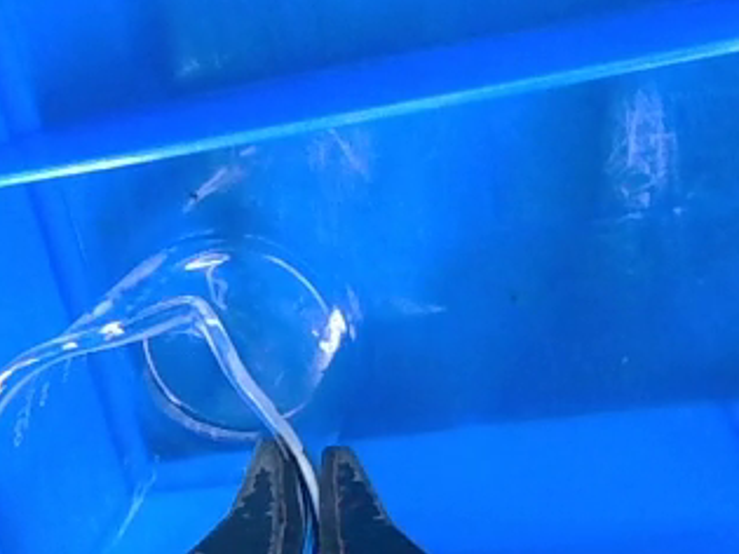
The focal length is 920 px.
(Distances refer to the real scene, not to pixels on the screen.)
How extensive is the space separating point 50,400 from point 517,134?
0.104 m

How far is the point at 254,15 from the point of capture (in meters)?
0.180

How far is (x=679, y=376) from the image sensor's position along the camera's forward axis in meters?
0.195

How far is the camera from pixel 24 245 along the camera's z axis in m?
0.173

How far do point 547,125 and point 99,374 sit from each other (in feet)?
0.348

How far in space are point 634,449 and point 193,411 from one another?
0.096 m

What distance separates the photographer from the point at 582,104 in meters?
0.180

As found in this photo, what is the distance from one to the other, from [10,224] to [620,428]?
0.129 meters

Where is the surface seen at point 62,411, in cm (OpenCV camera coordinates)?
(-6.1, 2.7, 17.6)

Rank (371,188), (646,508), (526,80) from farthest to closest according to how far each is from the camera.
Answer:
(371,188) > (646,508) > (526,80)

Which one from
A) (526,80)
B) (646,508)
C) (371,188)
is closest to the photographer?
(526,80)

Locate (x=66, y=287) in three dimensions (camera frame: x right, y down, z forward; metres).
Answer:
(-0.063, 0.002, 0.189)

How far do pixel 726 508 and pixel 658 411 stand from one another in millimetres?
35

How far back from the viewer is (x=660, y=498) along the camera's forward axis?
0.171 m

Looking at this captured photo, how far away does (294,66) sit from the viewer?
0.598 feet

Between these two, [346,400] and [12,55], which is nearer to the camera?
[12,55]

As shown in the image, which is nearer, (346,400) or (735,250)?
(735,250)

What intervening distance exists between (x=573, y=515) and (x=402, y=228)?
0.216 ft

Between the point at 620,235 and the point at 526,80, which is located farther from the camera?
the point at 620,235

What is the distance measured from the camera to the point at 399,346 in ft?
0.656

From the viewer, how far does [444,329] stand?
19.8cm

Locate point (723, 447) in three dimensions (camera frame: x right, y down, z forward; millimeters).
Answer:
(69, 34, 182)

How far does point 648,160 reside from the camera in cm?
18.2
